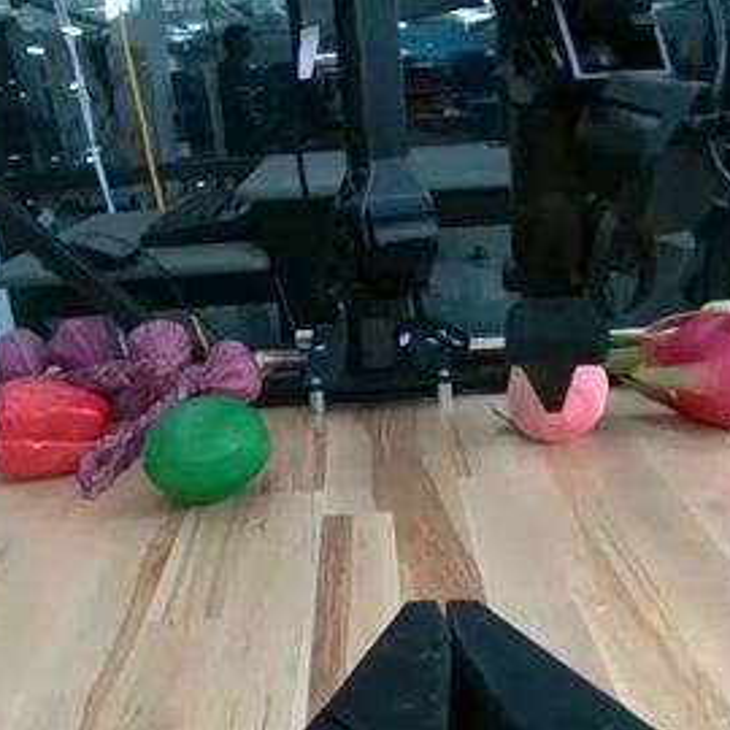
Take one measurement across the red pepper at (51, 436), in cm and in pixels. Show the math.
Actual size ≈ 7.1 cm
Edges: (51, 379), (51, 474)
Size in pixels = 474 - 379 = 95 px
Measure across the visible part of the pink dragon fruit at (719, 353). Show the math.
Actual size ≈ 8.6 cm
Edges: (719, 304), (719, 425)
Size in pixels = 425 - 304 = 121 px
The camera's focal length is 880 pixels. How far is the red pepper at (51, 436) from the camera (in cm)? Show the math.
Distance = focal length * actual size / size in pixels = 880 * 7.1 / 95 = 65.8 cm
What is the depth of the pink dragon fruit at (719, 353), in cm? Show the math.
Distance = focal length * actual size / size in pixels = 880 * 8.6 / 121 = 62.5 cm
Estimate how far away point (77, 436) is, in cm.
61.8
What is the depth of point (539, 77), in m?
0.51
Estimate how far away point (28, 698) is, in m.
0.39
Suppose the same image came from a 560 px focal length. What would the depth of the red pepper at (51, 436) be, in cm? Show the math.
Distance = focal length * actual size / size in pixels = 560 * 7.1 / 95 = 41.9 cm
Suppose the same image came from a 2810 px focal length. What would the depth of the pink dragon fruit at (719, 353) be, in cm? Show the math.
Distance = focal length * actual size / size in pixels = 2810 * 8.6 / 121 = 199.7 cm
